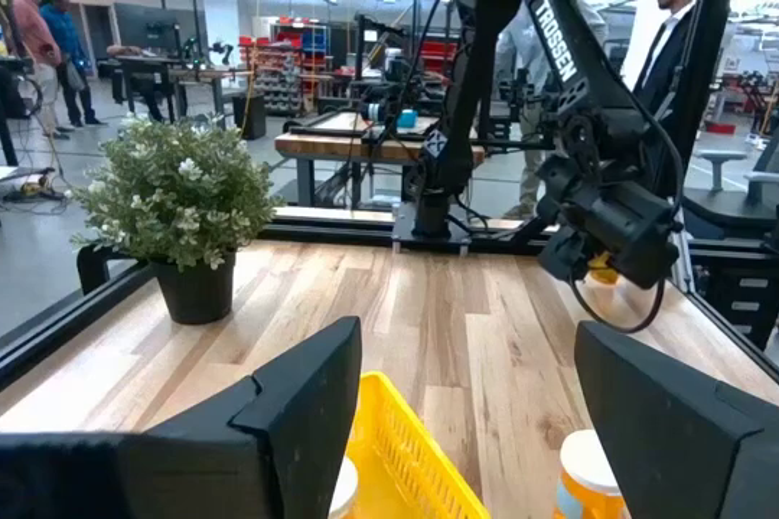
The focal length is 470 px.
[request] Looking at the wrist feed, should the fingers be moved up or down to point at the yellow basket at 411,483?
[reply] down
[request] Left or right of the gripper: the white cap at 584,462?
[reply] right
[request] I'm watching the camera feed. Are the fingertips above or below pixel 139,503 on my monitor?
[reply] above
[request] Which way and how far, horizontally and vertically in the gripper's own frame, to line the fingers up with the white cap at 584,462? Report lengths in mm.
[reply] 79 millimetres right, 149 millimetres down
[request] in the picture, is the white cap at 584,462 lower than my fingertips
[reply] yes
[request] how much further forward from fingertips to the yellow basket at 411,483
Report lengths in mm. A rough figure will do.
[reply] approx. 142 millimetres
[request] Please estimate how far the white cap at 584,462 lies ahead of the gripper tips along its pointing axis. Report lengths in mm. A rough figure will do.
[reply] approx. 122 millimetres
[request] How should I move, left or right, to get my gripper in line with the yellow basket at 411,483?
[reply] left
